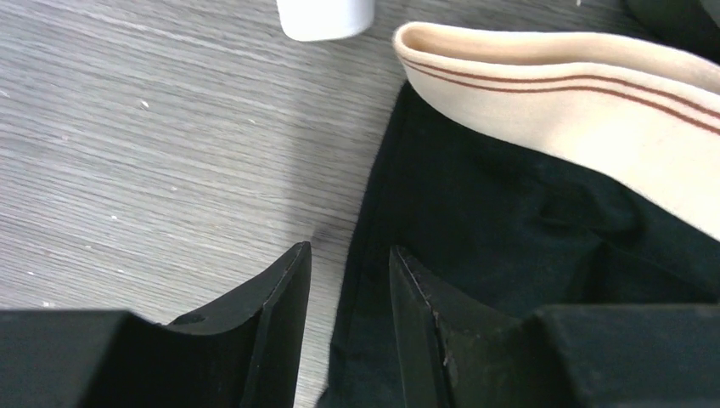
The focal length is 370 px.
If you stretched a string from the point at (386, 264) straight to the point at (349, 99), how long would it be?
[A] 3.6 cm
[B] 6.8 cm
B
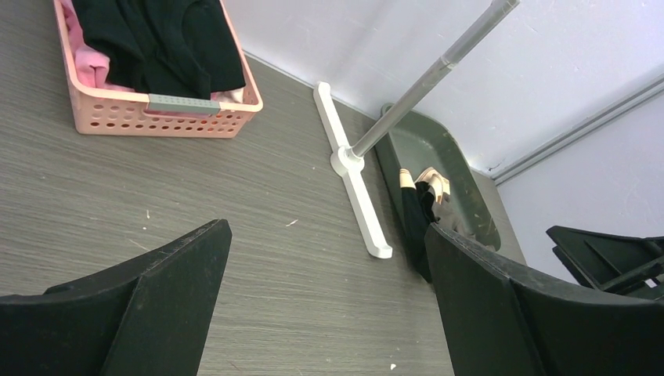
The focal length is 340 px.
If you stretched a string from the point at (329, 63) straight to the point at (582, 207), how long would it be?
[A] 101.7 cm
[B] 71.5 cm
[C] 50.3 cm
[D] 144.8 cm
B
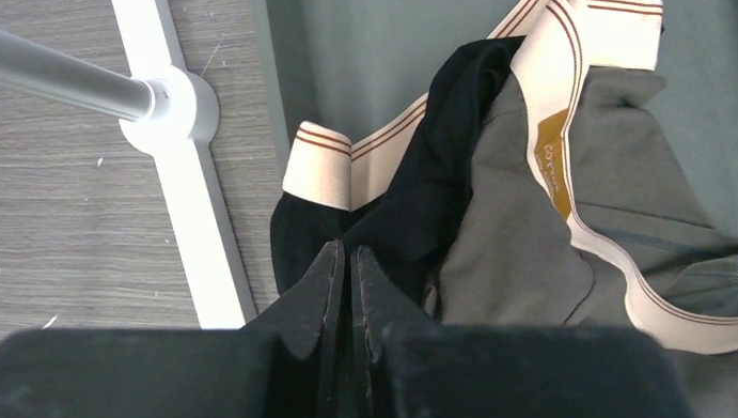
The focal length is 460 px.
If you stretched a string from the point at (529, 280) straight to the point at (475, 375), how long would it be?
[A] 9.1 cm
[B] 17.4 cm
B
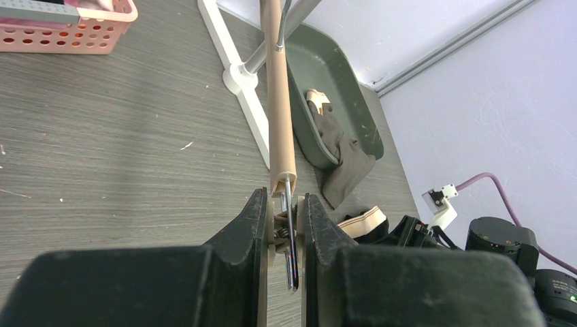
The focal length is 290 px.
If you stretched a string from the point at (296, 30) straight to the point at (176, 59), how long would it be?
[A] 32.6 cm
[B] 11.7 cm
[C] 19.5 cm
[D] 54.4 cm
A
